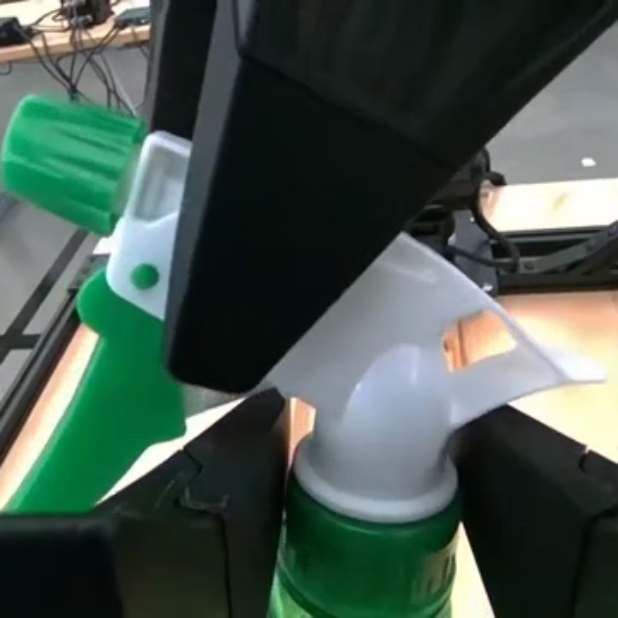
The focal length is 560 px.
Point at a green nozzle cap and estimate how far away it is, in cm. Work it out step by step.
Location: (71, 143)
Opposite edges: (3, 139), (129, 180)
Size in the image = √((129 - 3)² + (180 - 139)²) = 133 px
True size ≈ 1.6 cm
Depth = focal length × true size / size in the image = 560 × 1.6 / 133 = 6.7 cm
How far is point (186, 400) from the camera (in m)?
0.093
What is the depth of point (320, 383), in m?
0.079
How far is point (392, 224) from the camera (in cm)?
6.3
